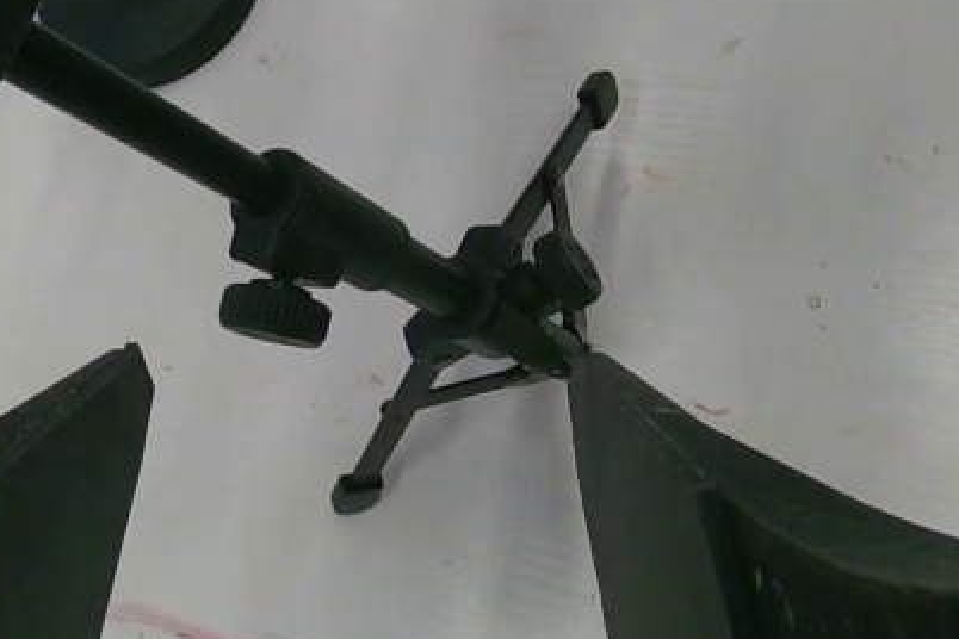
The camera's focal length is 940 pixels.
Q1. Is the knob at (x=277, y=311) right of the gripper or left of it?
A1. Left.

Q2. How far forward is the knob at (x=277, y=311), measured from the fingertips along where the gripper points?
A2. About 2.7 cm.

